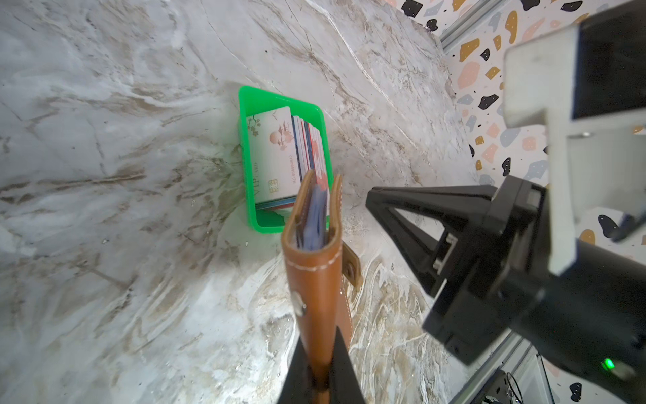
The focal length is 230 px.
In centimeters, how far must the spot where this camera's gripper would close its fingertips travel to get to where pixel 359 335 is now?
20.6

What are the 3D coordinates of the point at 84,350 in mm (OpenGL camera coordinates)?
(-157, -85, -151)

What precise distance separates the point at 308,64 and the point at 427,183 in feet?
0.940

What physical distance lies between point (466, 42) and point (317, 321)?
833 mm

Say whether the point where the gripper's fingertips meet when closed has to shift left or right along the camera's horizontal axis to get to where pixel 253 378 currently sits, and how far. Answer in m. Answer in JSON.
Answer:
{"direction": "left", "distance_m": 0.058}

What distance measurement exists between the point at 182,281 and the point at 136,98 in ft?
0.502

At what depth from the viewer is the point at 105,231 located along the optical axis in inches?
6.62

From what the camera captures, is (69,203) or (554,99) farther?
(69,203)

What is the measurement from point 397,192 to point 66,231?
9.20 inches

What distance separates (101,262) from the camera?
16.4cm

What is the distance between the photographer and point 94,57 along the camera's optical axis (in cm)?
18.6

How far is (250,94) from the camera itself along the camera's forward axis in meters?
0.215

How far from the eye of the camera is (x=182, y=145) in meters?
0.209

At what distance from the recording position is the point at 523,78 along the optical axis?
0.296ft

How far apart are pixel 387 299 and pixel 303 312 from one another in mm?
279

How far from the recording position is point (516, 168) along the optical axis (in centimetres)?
56.4

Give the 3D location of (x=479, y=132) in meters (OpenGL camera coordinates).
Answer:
(0.438, 0.206, -0.618)

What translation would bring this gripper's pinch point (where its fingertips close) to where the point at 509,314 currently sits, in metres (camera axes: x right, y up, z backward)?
(0.083, 0.010, -0.003)

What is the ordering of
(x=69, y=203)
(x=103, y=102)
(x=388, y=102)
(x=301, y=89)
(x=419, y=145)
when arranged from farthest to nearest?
(x=419, y=145)
(x=388, y=102)
(x=301, y=89)
(x=103, y=102)
(x=69, y=203)

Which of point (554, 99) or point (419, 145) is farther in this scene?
point (419, 145)

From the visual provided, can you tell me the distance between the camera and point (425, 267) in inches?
6.04

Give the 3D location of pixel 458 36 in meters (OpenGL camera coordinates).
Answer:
(0.381, 0.451, -0.620)

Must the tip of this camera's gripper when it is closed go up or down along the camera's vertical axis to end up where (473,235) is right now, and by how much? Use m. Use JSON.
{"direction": "up", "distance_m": 0.040}

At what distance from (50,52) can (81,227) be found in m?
0.128

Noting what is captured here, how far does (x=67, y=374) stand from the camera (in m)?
0.145

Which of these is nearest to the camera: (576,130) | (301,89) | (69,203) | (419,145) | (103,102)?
(576,130)
